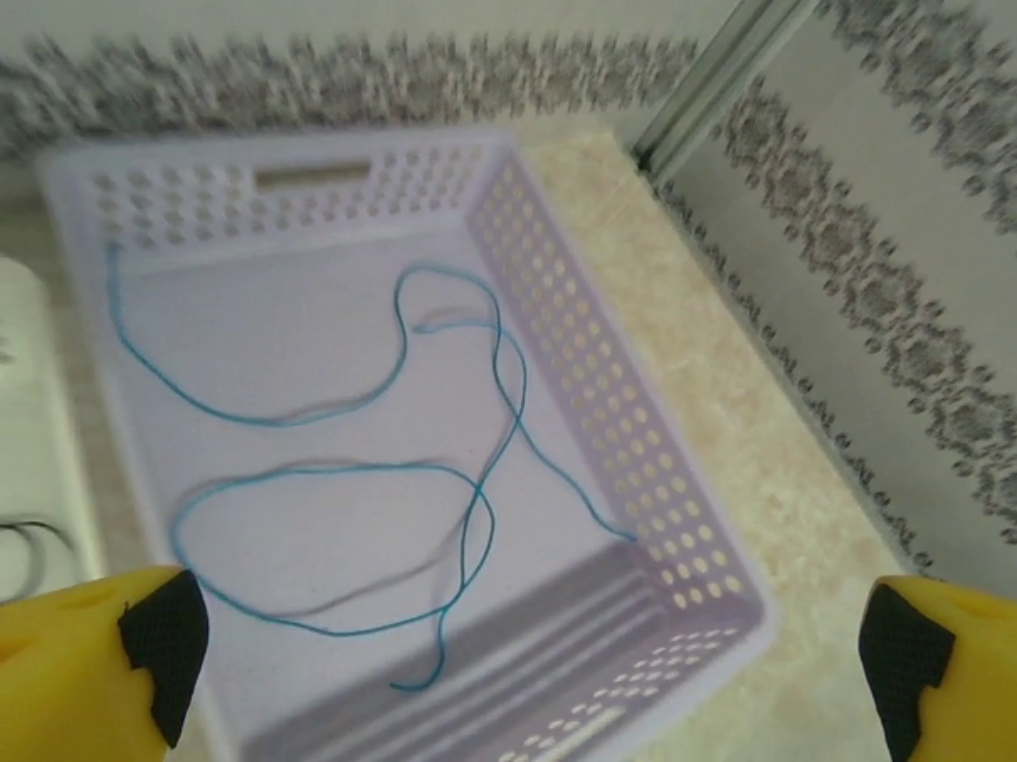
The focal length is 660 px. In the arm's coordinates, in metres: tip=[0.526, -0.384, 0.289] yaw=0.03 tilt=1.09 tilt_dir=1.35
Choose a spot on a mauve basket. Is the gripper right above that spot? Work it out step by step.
Mauve basket: at (266, 244)
Spot straight below the gripper: (278, 729)
Offset right in the image ≈ -0.060 m
Offset up in the image ≈ 0.253 m
Image right, in the arm's axes = (cos(yaw), sin(yaw)) = (cos(0.03), sin(0.03)) = (1.000, 0.030)
Image up, in the arm's axes = (-sin(yaw), cos(yaw)) = (-0.030, 1.000)
Move = offset right * image right + offset up * image up = -0.060 * (1.000, 0.030) + 0.253 * (-0.030, 1.000) = (-0.068, 0.251) m
Goal = tip + move = (0.526, -0.384) + (-0.068, 0.251) = (0.458, -0.133) m
Distance to move = sqrt((-0.068)^2 + 0.251^2) = 0.260 m
Lined up (within 0.02 m)? 0.260 >= 0.02, so no
